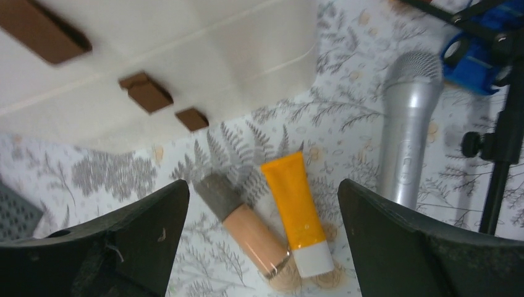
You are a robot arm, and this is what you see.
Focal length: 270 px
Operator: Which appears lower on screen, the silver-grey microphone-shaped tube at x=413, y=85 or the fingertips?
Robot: The fingertips are lower in the picture.
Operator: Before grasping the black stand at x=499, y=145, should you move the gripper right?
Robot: yes
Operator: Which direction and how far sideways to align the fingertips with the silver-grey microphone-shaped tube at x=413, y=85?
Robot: To be in line with the silver-grey microphone-shaped tube at x=413, y=85, the fingertips should slide 13.1 cm right.
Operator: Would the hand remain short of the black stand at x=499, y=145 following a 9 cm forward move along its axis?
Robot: no
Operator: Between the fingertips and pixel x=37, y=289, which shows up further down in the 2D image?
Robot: In the 2D image, pixel x=37, y=289 appears further down.
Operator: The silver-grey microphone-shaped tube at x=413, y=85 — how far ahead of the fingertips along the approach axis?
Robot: The silver-grey microphone-shaped tube at x=413, y=85 lies ahead of the gripper tips, along the gripper axis, by 11.1 cm.
